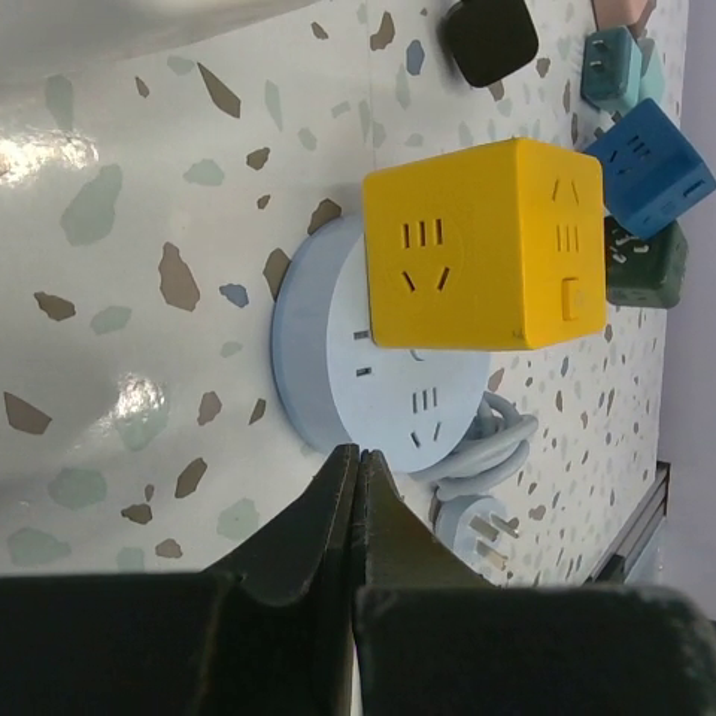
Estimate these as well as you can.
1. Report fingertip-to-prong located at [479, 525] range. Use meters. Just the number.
0.181
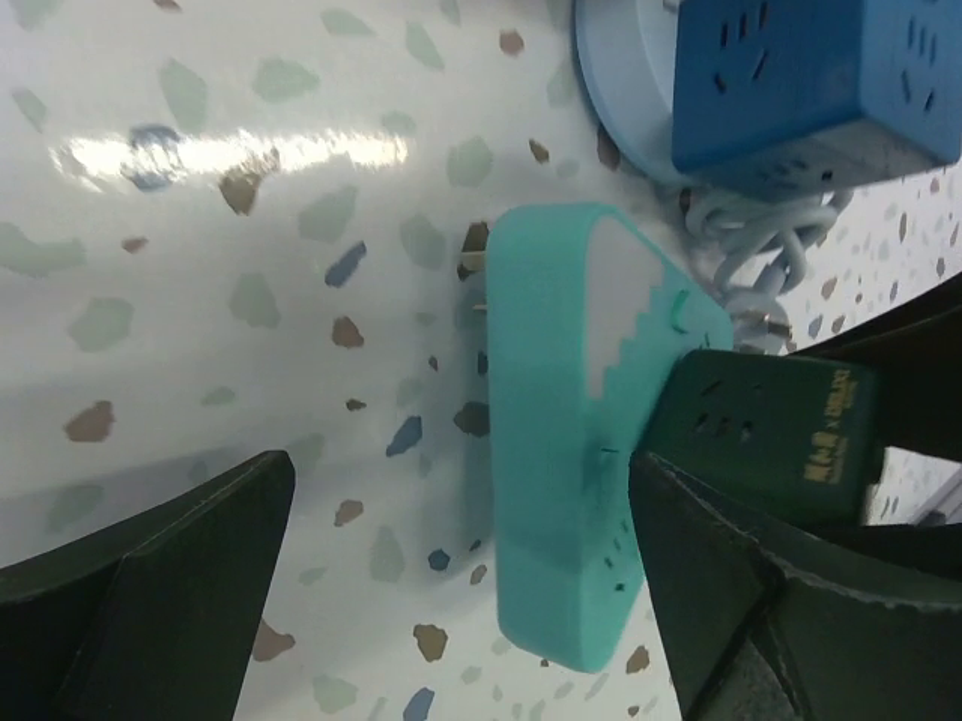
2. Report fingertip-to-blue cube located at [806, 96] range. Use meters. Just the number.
0.131
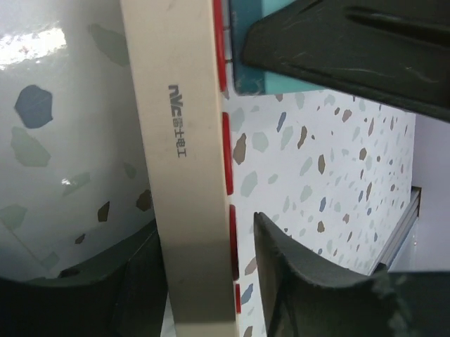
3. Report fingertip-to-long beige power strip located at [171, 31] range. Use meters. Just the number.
0.093
